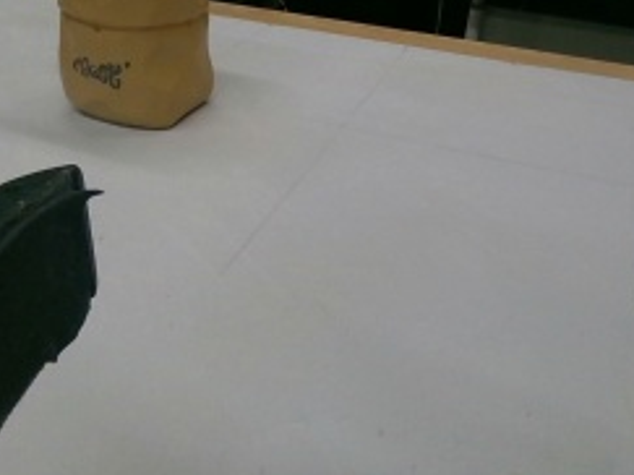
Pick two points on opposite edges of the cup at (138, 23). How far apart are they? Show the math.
Real size ≈ 7.6 cm
Edge pixels: (61, 29), (206, 19)
Size in the image = √((206 - 61)² + (29 - 19)²) = 145 px
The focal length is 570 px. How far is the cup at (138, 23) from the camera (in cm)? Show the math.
Depth = focal length · real size / size in the image = 570 · 7.6 / 145 = 29.9 cm
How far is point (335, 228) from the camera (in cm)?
24.5
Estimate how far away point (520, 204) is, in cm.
26.4
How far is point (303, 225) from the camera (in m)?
0.246
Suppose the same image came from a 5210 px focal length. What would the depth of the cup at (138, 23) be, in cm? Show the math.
Depth = focal length · real size / size in the image = 5210 · 7.6 / 145 = 273.1 cm
